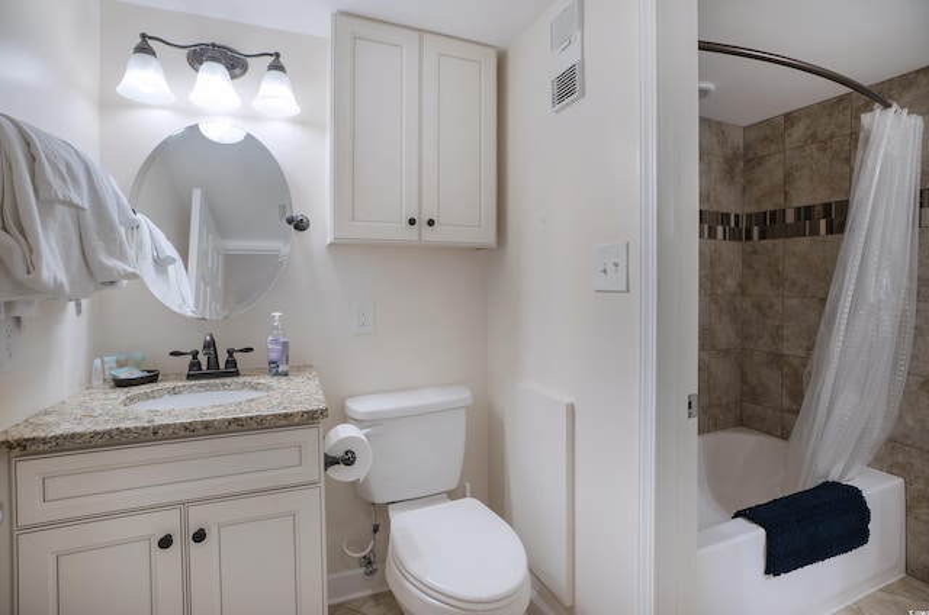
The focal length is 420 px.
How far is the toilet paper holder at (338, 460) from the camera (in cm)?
129.7
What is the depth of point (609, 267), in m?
1.179
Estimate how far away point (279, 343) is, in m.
1.496
